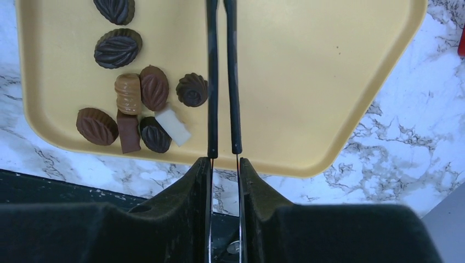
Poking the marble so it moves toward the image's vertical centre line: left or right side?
right
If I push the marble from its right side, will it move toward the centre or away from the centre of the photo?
toward the centre
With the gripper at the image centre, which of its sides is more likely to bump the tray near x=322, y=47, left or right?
right
